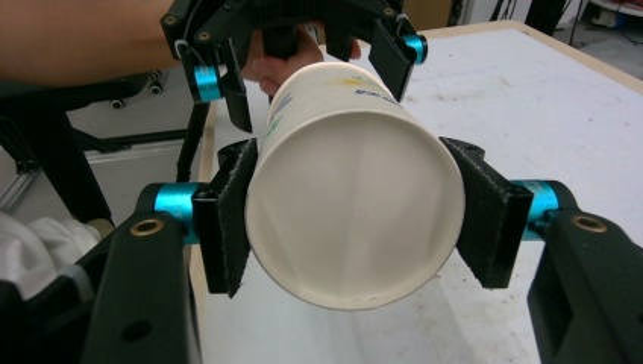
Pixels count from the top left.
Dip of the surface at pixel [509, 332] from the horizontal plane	0 degrees
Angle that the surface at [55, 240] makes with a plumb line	68 degrees
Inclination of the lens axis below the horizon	43 degrees
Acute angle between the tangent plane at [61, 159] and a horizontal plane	89 degrees
